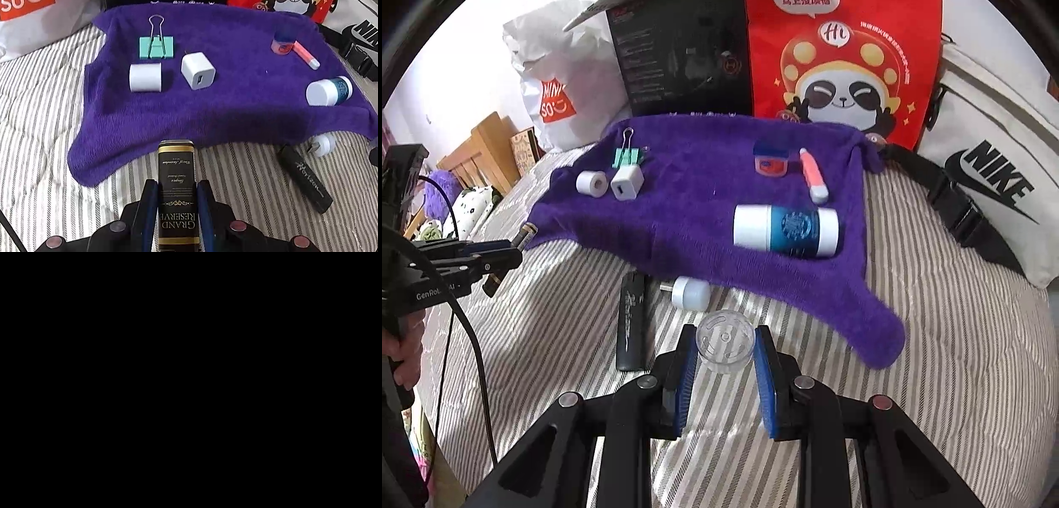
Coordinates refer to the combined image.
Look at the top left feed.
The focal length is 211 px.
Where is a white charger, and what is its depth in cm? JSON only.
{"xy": [197, 71], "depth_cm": 20.3}
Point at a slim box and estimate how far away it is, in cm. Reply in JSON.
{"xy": [177, 196], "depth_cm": 11.5}
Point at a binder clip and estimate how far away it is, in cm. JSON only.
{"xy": [156, 45], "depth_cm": 23.9}
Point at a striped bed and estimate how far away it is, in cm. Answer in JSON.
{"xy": [26, 134], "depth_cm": 19.1}
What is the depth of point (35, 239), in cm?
13.7
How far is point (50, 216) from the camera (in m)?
0.150
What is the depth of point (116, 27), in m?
0.234
